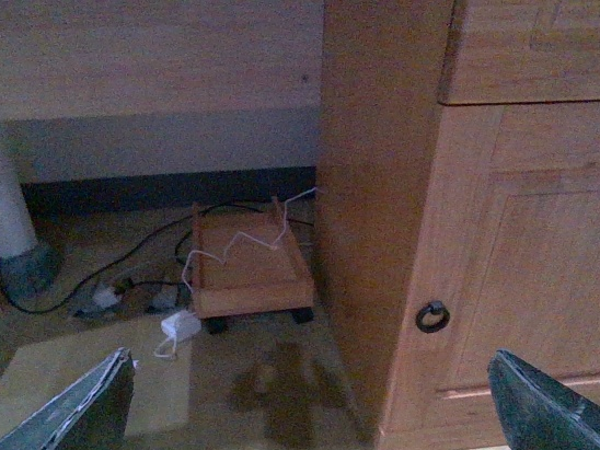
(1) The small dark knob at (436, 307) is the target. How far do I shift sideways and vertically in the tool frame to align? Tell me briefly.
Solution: Shift 17.7 centimeters right and 21.6 centimeters down.
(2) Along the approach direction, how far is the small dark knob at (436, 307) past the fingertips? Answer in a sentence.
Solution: Along the tool axis, the small dark knob at (436, 307) sits beyond the tool tip by 33.0 centimeters.
